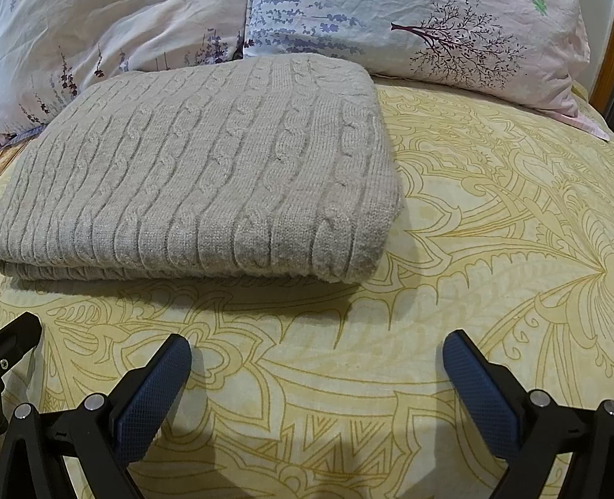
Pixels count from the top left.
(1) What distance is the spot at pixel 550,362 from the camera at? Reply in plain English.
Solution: It's 9.4 cm away.
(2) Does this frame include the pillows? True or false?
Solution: true
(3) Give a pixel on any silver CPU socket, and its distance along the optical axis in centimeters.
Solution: The camera can't see the silver CPU socket from here.
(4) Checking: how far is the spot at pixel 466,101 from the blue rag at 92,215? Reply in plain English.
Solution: I can't answer that: there isn't a blue rag in the photo.
